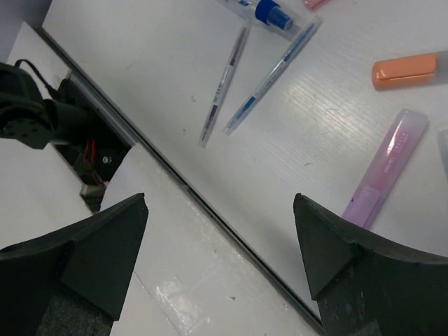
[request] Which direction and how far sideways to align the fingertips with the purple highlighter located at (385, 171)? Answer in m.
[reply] 0.138 m to the right
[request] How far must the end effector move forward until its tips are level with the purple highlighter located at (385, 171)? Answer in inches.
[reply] roughly 2.6 in
